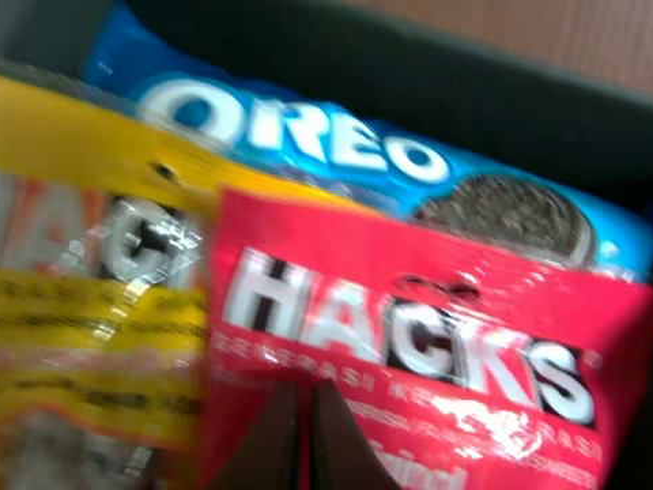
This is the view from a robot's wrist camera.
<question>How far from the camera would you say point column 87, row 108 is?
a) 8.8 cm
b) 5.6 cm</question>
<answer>a</answer>
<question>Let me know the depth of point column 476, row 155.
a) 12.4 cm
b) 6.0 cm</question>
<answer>a</answer>
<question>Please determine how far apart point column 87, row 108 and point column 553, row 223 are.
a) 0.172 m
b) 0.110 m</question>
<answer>b</answer>
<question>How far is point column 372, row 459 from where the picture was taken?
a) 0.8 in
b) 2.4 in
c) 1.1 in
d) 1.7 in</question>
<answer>b</answer>
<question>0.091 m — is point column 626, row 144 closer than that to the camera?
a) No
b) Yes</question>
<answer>a</answer>
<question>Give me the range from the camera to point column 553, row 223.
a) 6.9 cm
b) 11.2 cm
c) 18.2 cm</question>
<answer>b</answer>
